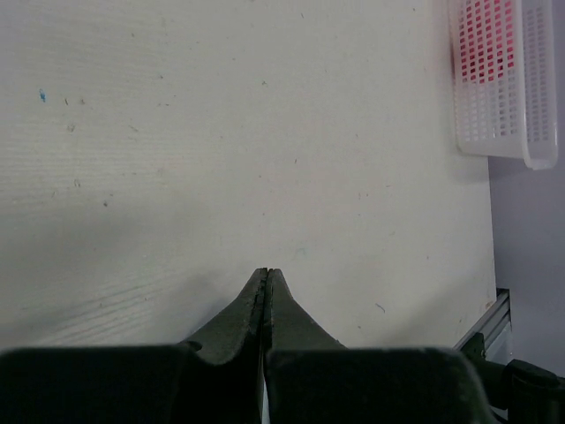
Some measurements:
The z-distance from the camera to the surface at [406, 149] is 45.0 cm.
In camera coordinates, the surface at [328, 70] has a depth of 34.3 cm.
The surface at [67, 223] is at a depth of 18.5 cm.
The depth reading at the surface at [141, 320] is 21.1 cm.
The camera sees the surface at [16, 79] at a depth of 17.1 cm.
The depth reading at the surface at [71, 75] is 18.7 cm.
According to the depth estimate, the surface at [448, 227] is 54.3 cm from the camera.
